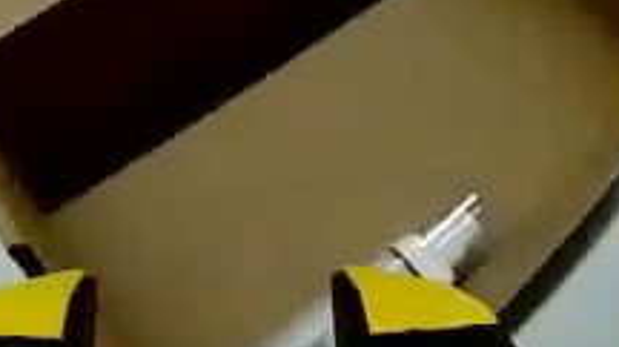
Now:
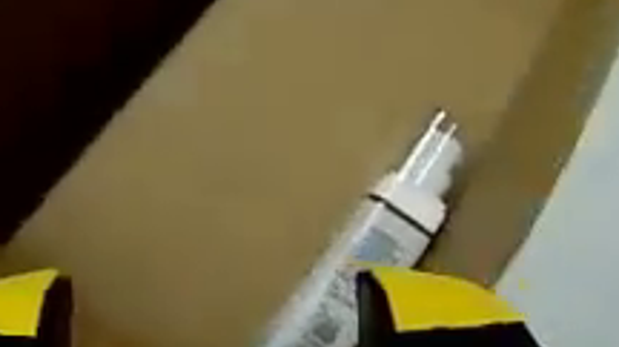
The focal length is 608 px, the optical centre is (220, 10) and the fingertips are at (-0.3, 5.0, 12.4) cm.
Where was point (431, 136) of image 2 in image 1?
[459, 213]
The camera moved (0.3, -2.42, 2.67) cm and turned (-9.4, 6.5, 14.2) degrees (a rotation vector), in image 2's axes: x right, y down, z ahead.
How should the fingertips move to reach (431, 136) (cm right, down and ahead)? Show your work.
Match in image 1: (459, 213)
Lens distortion: too large to triangulate
Depth by eye ≈ 20.7 cm
Right of the camera ≈ 7.6 cm
Down from the camera ≈ 4.6 cm
Offset = (right, down, depth) − fingertips = (7.6, 4.6, 20.7) − (-0.3, 5.0, 12.4) = (7.9, -0.4, 8.3) cm
Is that point where the fingertips would close? no
